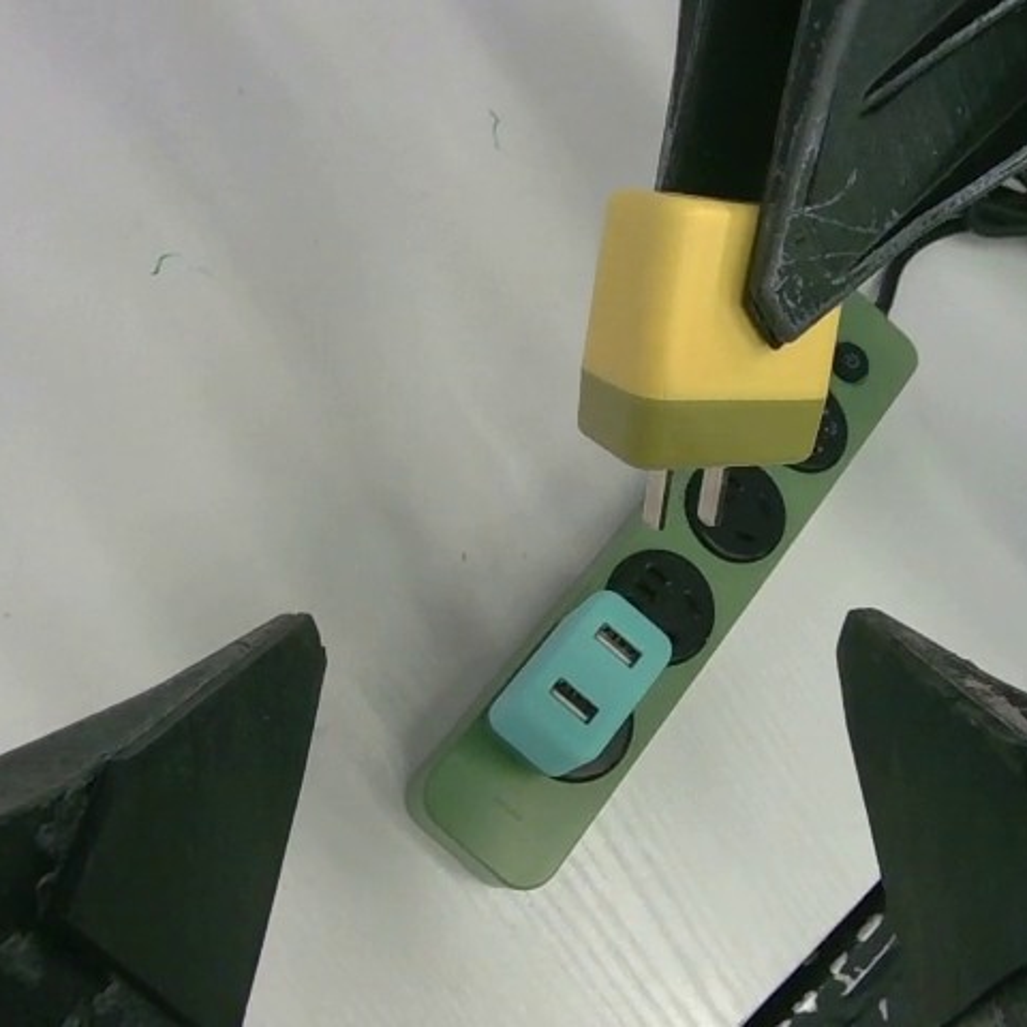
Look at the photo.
1. If the photo were flipped horizontally, which side would the yellow plug seen at x=700, y=396 be on, left or right?
(1) left
(2) right
(1)
2. When rendering a z-buffer whose values increase with distance from the camera, which has the larger value, the socket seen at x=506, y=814 or the yellow plug seen at x=700, y=396?
(1) the socket
(2) the yellow plug
(1)
3. Is it accurate to tell a viewer of this photo that the socket sits on the left side of the yellow plug seen at x=700, y=396?
(1) yes
(2) no
(1)
4. Counting pixel rows from the top of the image, which of the yellow plug seen at x=700, y=396 or the socket has the higher row index?
(1) the socket
(2) the yellow plug
(1)
